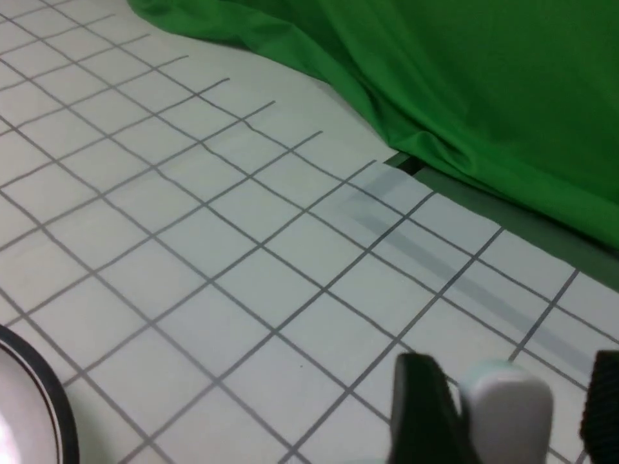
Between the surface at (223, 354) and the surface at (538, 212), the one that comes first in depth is the surface at (223, 354).
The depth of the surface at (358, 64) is 0.443 m.
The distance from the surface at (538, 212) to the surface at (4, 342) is 0.307 m.
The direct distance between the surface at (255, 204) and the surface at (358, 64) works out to 0.154 m.
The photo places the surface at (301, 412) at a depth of 0.265 m.
